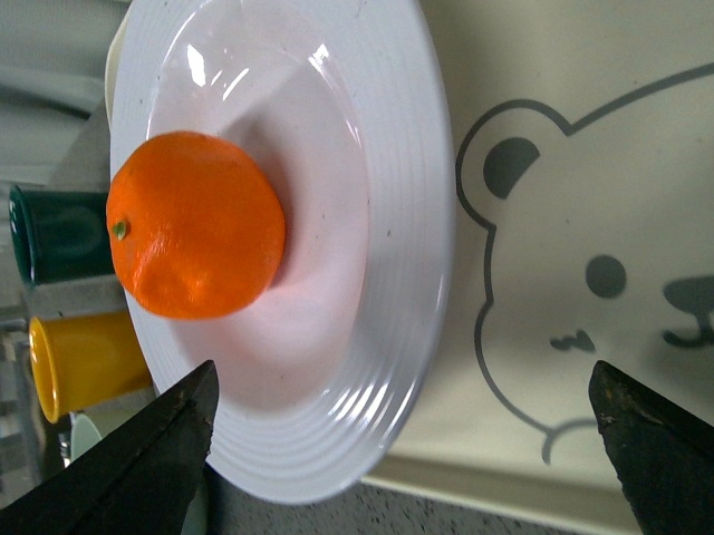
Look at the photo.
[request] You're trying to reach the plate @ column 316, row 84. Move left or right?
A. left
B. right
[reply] A
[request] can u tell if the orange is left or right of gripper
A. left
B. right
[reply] A
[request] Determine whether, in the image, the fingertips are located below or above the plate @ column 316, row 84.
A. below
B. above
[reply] A
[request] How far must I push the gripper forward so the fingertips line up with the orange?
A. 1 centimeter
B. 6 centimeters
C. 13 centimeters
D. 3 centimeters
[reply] B
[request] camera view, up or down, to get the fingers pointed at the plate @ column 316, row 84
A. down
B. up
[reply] B
